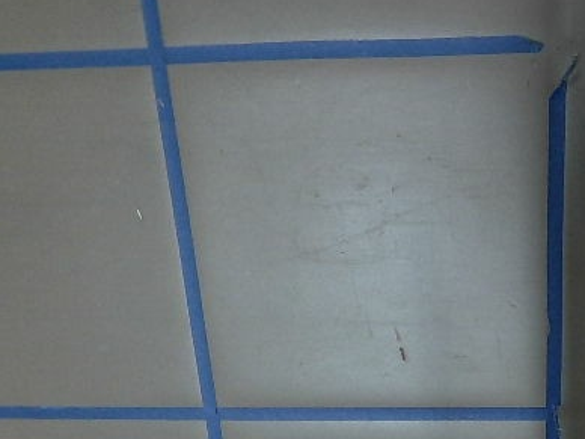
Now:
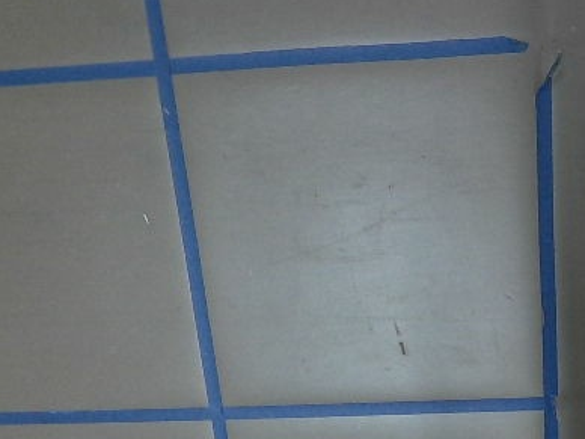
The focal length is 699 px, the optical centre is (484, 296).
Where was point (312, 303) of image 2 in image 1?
[311, 306]
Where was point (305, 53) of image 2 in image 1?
[308, 47]
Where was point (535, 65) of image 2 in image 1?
[550, 67]
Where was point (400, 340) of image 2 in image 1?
[400, 346]
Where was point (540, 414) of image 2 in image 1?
[542, 424]
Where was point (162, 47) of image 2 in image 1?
[156, 35]
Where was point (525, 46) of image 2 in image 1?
[540, 46]
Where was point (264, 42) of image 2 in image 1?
[265, 34]
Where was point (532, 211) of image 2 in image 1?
[542, 219]
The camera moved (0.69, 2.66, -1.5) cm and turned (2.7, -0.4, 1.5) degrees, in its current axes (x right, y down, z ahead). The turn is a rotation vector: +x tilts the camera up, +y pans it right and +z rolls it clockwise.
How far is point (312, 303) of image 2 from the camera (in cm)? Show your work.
Same point in image 1: (311, 306)
Lens distortion: small
With the camera's turn undone = (311, 306) rotated by (-2.7, 0.4, -1.5) degrees = (317, 343)
Disparity in y = 343 − 303 = 40 px
Pixels from centre = 343 − 296 = 47 px
Depth = (focal length × move down − pixels from centre × move ahead) / disparity = (699 × 2.66 − 47 × (-1.5)) / 40 = (1859.34 − (-70.5)) / 40 = 1929.84 / 40 = 48.2 cm
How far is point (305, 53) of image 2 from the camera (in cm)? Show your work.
Same point in image 1: (308, 47)
Lens distortion: small
With the camera's turn undone = (308, 47) rotated by (-2.7, 0.4, -1.5) degrees = (310, 88)
Disparity in y = 88 − 53 = 35 px
Pixels from centre = 88 − 296 = -208 px
Depth = (focal length × move down − pixels from centre × move ahead) / disparity = (699 × 2.66 − (-208) × (-1.5)) / 35 = (1859.34 − 312) / 35 = 1547.34 / 35 = 44.2 cm
